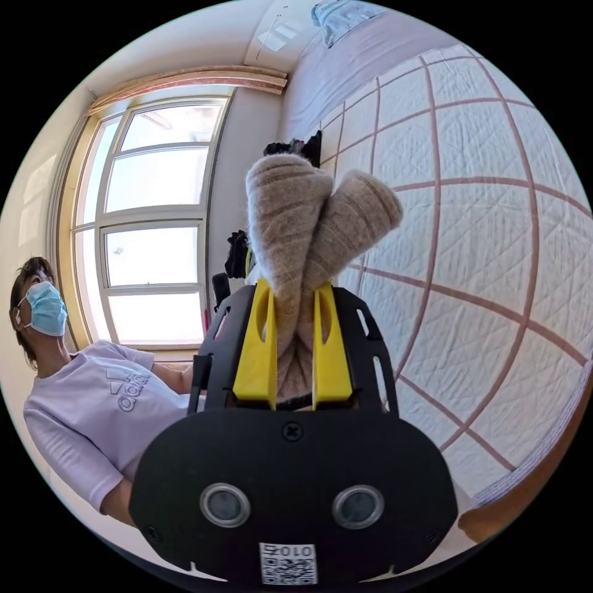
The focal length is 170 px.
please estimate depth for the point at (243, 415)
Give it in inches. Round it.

around 2 in

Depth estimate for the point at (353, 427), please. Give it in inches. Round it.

around 2 in

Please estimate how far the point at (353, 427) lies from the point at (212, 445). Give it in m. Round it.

around 0.05 m

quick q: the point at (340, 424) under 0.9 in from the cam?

no

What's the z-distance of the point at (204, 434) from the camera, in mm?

around 41 mm

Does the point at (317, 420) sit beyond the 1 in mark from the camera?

yes

